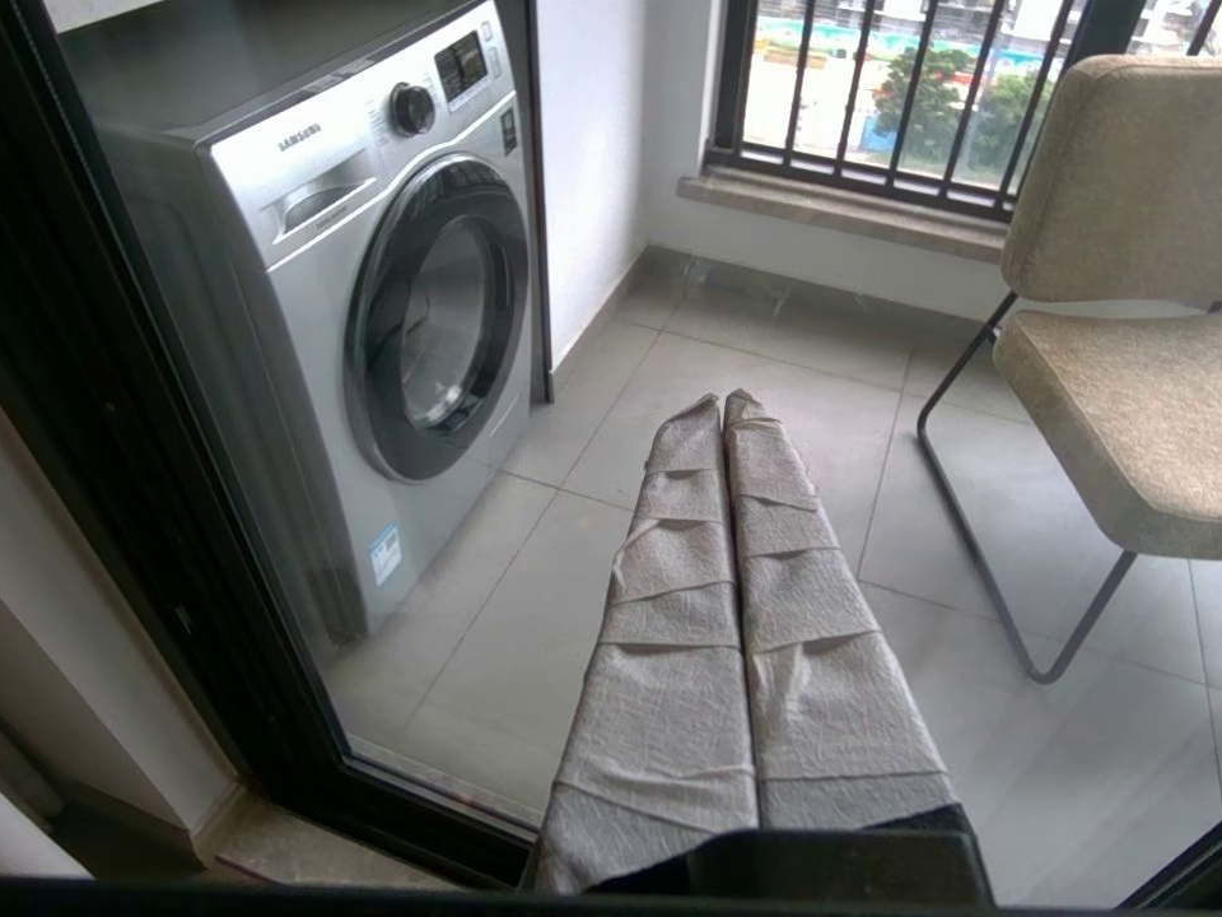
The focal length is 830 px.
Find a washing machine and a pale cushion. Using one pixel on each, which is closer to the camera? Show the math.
Washing machine: pixel (307, 119), depth ≈ 86.4 cm
Pale cushion: pixel (1189, 150), depth ≈ 128.9 cm
Comparison: 86.4 < 128.9
Closer to the camera: washing machine
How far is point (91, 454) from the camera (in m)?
0.687
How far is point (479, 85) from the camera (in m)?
1.130
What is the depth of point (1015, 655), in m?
1.358
